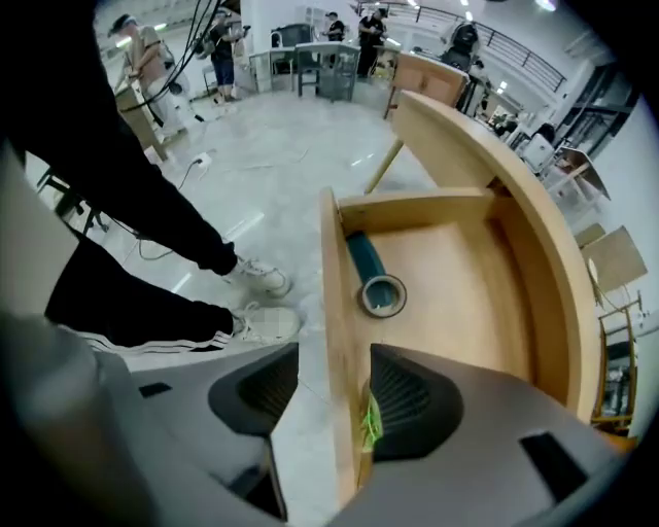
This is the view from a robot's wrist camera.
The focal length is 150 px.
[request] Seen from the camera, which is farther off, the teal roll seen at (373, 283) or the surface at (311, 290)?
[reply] It's the surface at (311, 290).
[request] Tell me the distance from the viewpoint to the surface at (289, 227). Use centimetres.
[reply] The camera is 58.8 centimetres from the surface at (289, 227).
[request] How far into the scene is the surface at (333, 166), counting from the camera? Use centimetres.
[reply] The surface at (333, 166) sits about 72.3 centimetres away.
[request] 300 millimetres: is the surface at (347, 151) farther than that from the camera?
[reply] Yep.
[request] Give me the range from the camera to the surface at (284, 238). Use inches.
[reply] About 22.6 inches from the camera.
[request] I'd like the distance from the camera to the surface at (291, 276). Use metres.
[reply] 0.536 metres, roughly.
